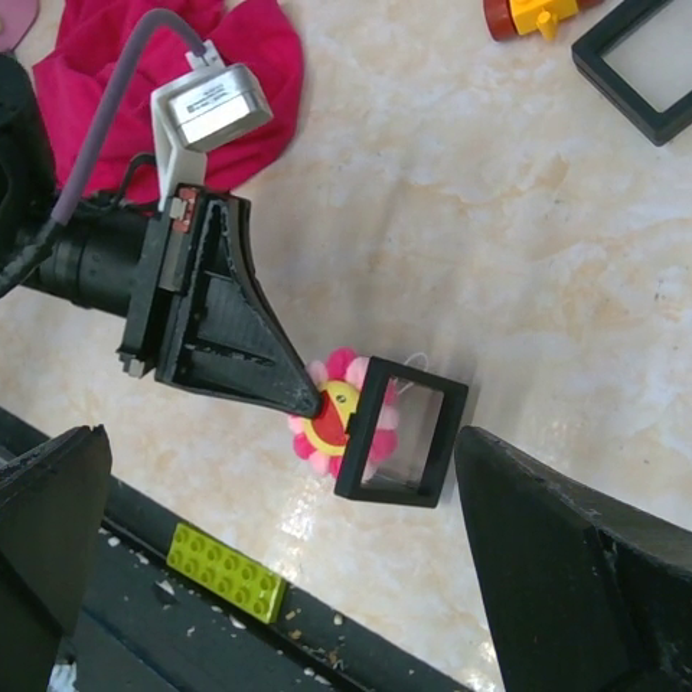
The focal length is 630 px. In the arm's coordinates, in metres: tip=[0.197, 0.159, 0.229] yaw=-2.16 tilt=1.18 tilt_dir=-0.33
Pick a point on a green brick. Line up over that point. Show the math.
Green brick: pixel (214, 565)
Where the gripper would land: (505, 472)
Error right in the image ≈ -0.201 m
Error up in the image ≈ -0.057 m
Image right, in the arm's axes = (cos(yaw), sin(yaw)) = (cos(-2.16), sin(-2.16)) = (-0.556, -0.831)
Image up, in the arm's axes = (-sin(yaw), cos(yaw)) = (0.831, -0.556)
Move = error right * image right + error up * image up = -0.201 * (-0.556, -0.831) + (-0.057) * (0.831, -0.556) = (0.064, 0.199) m
Goal = tip + move = (0.197, 0.159) + (0.064, 0.199) = (0.261, 0.358) m
Distance to move = sqrt(0.064^2 + 0.199^2) = 0.209 m
Lined up to begin with (within 0.02 m)? 0.209 >= 0.02, so no
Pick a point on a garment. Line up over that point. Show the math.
Garment: pixel (253, 35)
Where the gripper would land: (505, 472)
Error right in the image ≈ -0.145 m
Error up in the image ≈ 0.312 m
Image right, in the arm's axes = (cos(yaw), sin(yaw)) = (cos(-2.16), sin(-2.16)) = (-0.556, -0.831)
Image up, in the arm's axes = (-sin(yaw), cos(yaw)) = (0.831, -0.556)
Move = error right * image right + error up * image up = -0.145 * (-0.556, -0.831) + 0.312 * (0.831, -0.556) = (0.340, -0.053) m
Goal = tip + move = (0.197, 0.159) + (0.340, -0.053) = (0.537, 0.106) m
Distance to move = sqrt(0.340^2 + (-0.053)^2) = 0.344 m
Lined up to begin with (within 0.02 m)? 0.344 >= 0.02, so no
